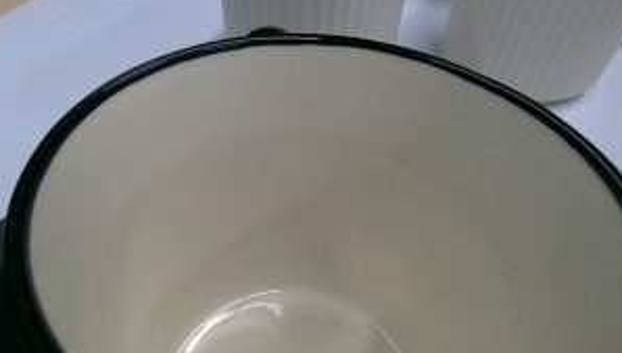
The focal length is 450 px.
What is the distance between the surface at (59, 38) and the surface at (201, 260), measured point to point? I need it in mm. ~245 mm
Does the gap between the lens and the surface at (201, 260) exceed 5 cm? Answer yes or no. yes
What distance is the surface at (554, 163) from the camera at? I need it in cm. ~8.9 cm
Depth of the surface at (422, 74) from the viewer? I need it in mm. ~101 mm
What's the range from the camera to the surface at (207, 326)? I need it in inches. ~5.0 in
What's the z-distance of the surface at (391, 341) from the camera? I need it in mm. ~127 mm
